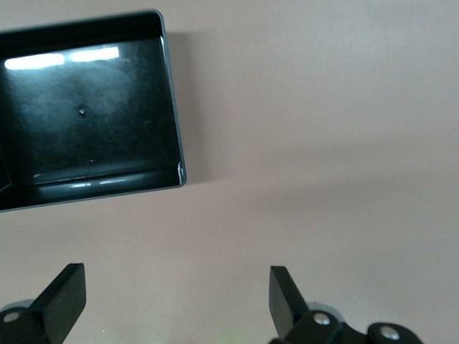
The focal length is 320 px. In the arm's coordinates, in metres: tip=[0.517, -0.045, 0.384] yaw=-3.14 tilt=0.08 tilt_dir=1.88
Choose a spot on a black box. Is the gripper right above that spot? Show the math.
Black box: at (78, 109)
Spot straight below the gripper: (186, 150)
Error right in the image ≈ -0.179 m
Error up in the image ≈ 0.071 m
Image right, in the arm's axes = (cos(yaw), sin(yaw)) = (cos(-3.14), sin(-3.14)) = (-1.000, -0.002)
Image up, in the arm's axes = (-sin(yaw), cos(yaw)) = (0.002, -1.000)
Move = error right × image right + error up × image up = -0.179 × (-1.000, -0.002) + 0.071 × (0.002, -1.000) = (0.179, -0.071) m
New position = tip + move = (0.517, -0.045) + (0.179, -0.071) = (0.696, -0.116) m
Distance to move = √(0.179² + (-0.071)²) = 0.193 m
Lined up (within 0.02 m)? 0.193 ≥ 0.02, so no
